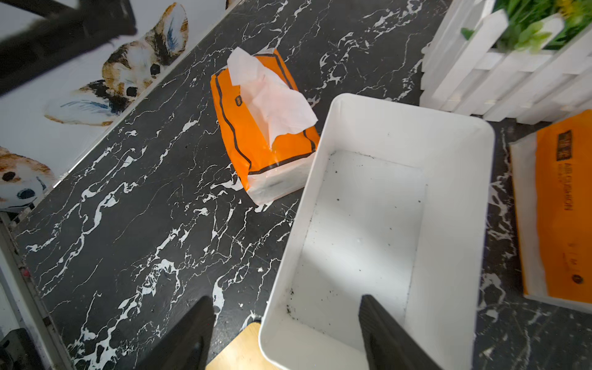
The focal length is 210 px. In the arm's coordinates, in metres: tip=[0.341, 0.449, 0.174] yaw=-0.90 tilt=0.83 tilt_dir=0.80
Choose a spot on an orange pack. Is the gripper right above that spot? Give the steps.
Orange pack: at (272, 170)
Where the gripper would land: (306, 285)
Offset right in the picture ≈ -0.028 m
Offset up in the picture ≈ 0.101 m
Picture right, in the arm's axes = (cos(yaw), sin(yaw)) = (cos(-0.90), sin(-0.90)) = (0.622, -0.783)
Picture up, in the arm's axes = (-sin(yaw), cos(yaw)) = (0.783, 0.622)
Move = offset right · picture right + offset up · picture up = -0.028 · (0.622, -0.783) + 0.101 · (0.783, 0.622) = (0.062, 0.085) m
Goal = tip + move = (0.341, 0.449) + (0.062, 0.085) = (0.403, 0.534) m
Length of the move = √(0.062² + 0.085²) = 0.105 m
Lined up (within 0.02 m)? 0.105 ≥ 0.02, so no
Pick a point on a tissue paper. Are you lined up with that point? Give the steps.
Tissue paper: at (282, 113)
Where the gripper would land: (306, 285)
Offset right in the picture ≈ -0.016 m
Offset up in the picture ≈ 0.152 m
Picture right, in the arm's axes = (cos(yaw), sin(yaw)) = (cos(-0.90), sin(-0.90)) = (0.622, -0.783)
Picture up, in the arm's axes = (-sin(yaw), cos(yaw)) = (0.783, 0.622)
Move = offset right · picture right + offset up · picture up = -0.016 · (0.622, -0.783) + 0.152 · (0.783, 0.622) = (0.109, 0.107) m
Goal = tip + move = (0.341, 0.449) + (0.109, 0.107) = (0.450, 0.556) m
Length of the move = √(0.109² + 0.107²) = 0.153 m
Lined up (within 0.02 m)? 0.153 ≥ 0.02, so no
